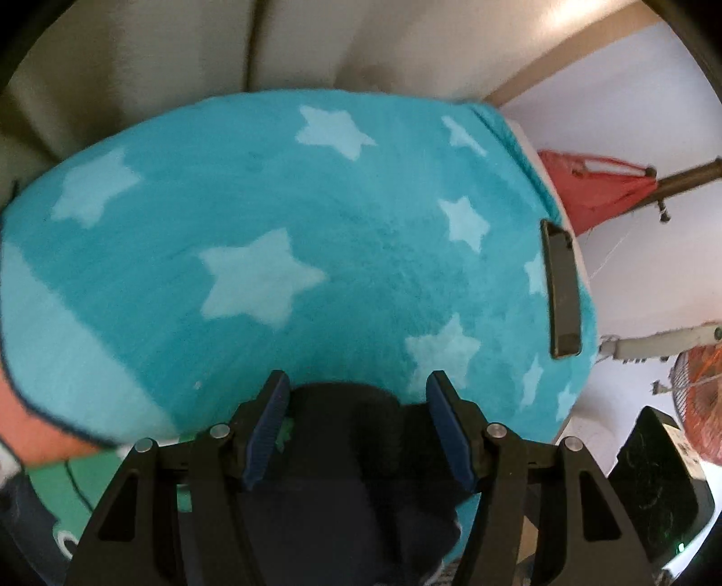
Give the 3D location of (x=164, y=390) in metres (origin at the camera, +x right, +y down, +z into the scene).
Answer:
(-0.087, 0.039, 0.097)

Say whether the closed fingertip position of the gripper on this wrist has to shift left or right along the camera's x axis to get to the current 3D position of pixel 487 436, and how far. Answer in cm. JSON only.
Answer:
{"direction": "right", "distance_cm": 4.0}

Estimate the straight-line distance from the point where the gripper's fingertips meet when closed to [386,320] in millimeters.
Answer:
34

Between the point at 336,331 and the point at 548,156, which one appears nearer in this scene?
the point at 336,331

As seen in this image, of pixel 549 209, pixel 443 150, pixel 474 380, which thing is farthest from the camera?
pixel 549 209

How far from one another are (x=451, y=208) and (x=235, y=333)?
16.5cm

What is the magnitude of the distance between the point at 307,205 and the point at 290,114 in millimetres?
69

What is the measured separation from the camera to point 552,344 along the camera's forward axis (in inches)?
8.75

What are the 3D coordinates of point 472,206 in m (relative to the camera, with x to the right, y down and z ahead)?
(0.091, -0.077, 0.199)

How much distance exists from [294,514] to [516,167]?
1.172 ft

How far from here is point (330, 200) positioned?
0.477 feet

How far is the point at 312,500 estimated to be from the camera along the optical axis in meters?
0.087

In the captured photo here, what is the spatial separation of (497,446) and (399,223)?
0.133 m

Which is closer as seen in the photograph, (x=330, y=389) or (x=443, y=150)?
(x=330, y=389)

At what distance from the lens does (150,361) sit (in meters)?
0.096

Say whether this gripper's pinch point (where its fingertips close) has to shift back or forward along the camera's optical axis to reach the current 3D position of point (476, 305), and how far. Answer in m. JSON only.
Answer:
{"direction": "forward", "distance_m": 0.049}

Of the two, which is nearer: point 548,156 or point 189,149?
point 189,149

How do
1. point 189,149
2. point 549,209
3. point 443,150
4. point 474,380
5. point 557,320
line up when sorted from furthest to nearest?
point 549,209 > point 557,320 > point 443,150 > point 474,380 > point 189,149

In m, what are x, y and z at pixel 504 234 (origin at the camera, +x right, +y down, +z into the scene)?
(0.127, -0.059, 0.212)

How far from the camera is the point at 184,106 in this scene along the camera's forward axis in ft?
0.369

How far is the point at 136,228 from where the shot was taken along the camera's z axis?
98 mm

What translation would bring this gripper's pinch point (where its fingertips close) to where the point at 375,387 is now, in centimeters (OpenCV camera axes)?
(0.9, 0.7, 0.1)

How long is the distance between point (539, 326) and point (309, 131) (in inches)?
9.57

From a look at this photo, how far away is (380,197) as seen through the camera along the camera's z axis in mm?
160

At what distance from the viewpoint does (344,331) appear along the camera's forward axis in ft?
0.449

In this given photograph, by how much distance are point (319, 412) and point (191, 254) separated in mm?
94

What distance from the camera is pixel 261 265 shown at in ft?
0.409
